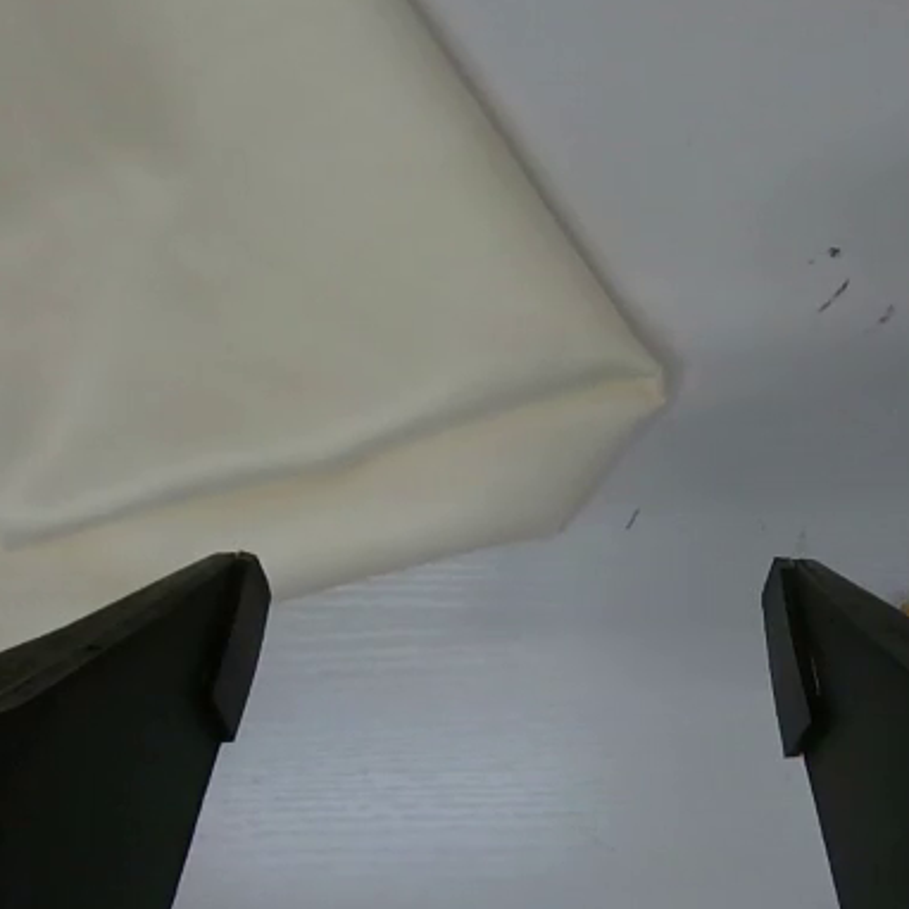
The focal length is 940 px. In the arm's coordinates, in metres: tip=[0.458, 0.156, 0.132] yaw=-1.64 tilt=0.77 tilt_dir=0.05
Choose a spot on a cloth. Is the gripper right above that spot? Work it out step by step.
Cloth: pixel (236, 289)
Going straight down, the gripper lands at: (575, 485)
Error right in the picture ≈ -0.093 m
Error up in the picture ≈ 0.054 m
Picture right, in the arm's axes = (cos(yaw), sin(yaw)) = (cos(-1.64), sin(-1.64)) = (-0.069, -0.998)
Picture up, in the arm's axes = (-sin(yaw), cos(yaw)) = (0.998, -0.069)
Move = error right × picture right + error up × picture up = -0.093 × (-0.069, -0.998) + 0.054 × (0.998, -0.069) = (0.060, 0.089) m
New position = tip + move = (0.458, 0.156) + (0.060, 0.089) = (0.518, 0.245) m
Distance to move = √(0.060² + 0.089²) = 0.107 m
Lined up (within 0.02 m)? 0.107 ≥ 0.02, so no
